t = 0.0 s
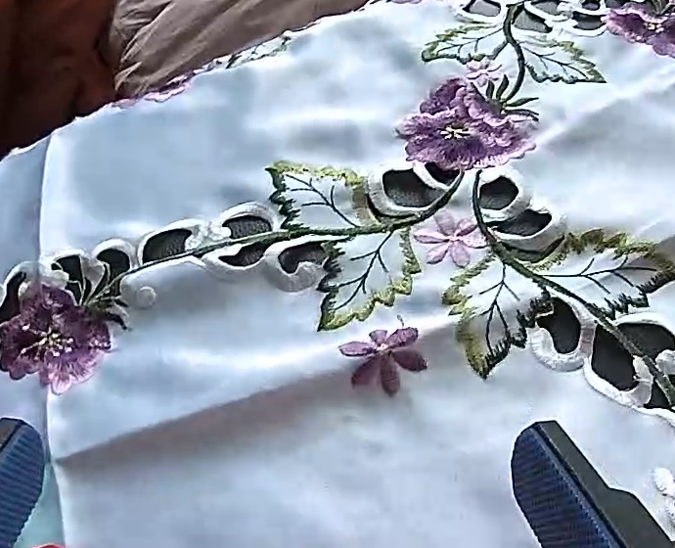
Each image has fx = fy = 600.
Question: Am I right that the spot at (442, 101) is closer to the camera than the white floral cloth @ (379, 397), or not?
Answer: no

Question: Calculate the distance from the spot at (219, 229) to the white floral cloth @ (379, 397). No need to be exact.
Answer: 109 mm

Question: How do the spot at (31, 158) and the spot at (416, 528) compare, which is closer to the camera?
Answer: the spot at (416, 528)

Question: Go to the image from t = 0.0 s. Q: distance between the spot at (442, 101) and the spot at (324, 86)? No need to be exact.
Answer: 65 mm

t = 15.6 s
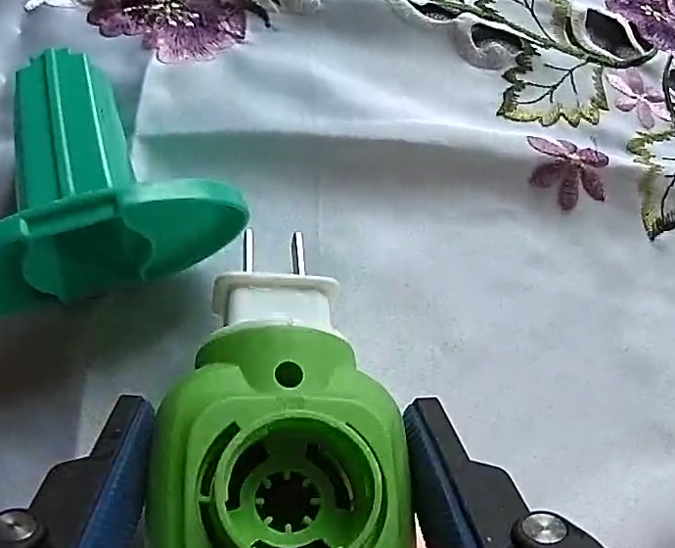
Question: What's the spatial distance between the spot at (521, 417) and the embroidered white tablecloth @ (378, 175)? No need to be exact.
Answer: 77 mm

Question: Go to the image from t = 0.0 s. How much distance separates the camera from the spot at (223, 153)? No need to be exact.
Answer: 294 mm

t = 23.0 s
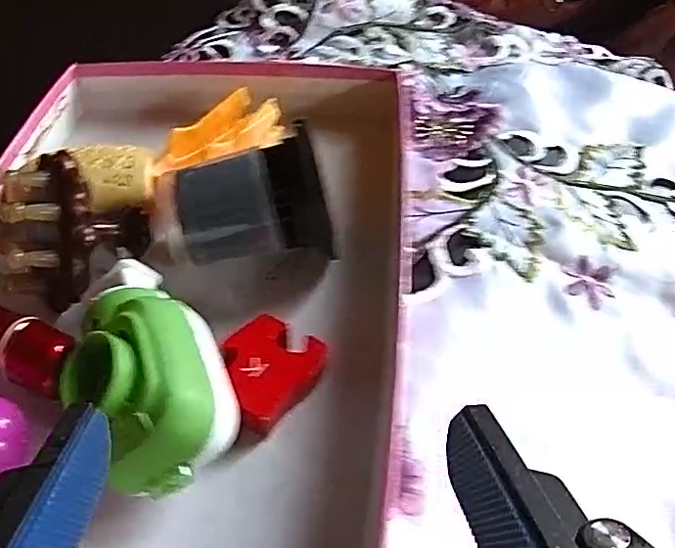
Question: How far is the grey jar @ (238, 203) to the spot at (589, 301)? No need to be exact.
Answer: 157 mm

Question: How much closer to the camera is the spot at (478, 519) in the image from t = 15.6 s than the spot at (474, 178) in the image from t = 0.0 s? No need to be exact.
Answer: 172 mm

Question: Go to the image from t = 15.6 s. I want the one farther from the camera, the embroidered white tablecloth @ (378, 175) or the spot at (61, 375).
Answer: the embroidered white tablecloth @ (378, 175)

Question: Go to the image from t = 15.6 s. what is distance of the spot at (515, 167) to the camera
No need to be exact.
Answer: 177 mm

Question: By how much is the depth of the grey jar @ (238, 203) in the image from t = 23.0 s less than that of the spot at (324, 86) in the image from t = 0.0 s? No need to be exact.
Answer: 88 mm

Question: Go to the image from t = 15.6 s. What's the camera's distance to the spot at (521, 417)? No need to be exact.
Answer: 146 mm

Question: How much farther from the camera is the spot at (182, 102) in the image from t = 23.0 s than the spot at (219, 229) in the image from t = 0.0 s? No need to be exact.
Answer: 49 mm

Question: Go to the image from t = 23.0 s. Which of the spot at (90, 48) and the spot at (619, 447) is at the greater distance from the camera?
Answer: the spot at (90, 48)

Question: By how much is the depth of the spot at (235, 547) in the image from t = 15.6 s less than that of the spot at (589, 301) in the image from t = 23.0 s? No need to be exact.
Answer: 163 mm

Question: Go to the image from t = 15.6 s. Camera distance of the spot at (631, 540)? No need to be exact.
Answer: 133 mm

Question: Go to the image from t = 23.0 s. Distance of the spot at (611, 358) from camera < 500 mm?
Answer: yes

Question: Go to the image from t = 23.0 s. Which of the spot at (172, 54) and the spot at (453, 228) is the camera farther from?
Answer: the spot at (172, 54)

